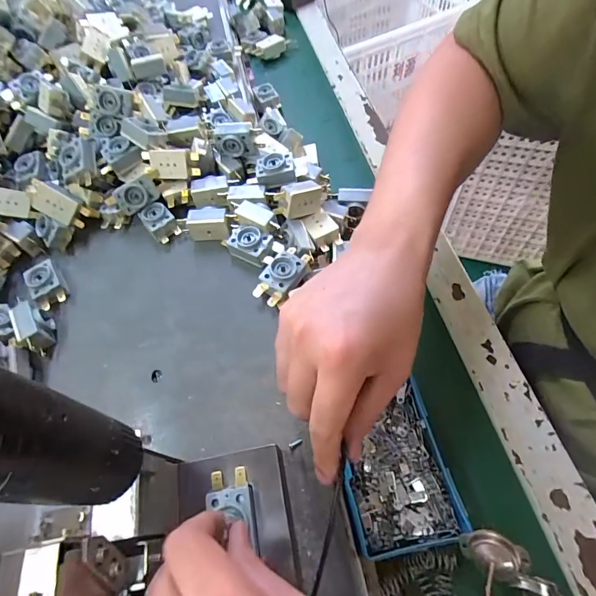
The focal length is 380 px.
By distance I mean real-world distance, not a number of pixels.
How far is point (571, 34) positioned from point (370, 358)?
0.23 meters

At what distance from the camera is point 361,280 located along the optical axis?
0.22m

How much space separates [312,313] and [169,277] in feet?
0.62

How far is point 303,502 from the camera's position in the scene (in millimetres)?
262

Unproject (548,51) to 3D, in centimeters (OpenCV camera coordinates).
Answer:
(16.0, -15.9, 24.6)

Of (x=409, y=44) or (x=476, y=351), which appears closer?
(x=476, y=351)

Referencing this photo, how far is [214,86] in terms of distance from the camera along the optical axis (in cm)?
44.3

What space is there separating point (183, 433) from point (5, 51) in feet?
1.50

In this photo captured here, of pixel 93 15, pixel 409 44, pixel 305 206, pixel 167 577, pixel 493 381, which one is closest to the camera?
pixel 167 577

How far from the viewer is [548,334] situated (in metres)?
0.34

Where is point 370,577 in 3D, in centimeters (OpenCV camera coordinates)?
(4.5, 17.8, 26.0)

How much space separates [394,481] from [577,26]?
1.033 ft

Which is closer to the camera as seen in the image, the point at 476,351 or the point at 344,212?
the point at 476,351

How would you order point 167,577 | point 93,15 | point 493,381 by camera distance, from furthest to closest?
1. point 93,15
2. point 493,381
3. point 167,577

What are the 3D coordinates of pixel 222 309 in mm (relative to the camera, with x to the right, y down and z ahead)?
(-67, 9, 334)

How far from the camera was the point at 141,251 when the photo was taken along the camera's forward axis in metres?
0.37

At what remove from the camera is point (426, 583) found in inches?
10.15

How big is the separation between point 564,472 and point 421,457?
9.8cm

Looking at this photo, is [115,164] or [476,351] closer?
[476,351]

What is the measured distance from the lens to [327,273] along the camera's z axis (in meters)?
0.24

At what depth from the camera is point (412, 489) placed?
0.918ft

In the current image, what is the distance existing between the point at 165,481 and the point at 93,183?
0.29 meters

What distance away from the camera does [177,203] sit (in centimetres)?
38.1
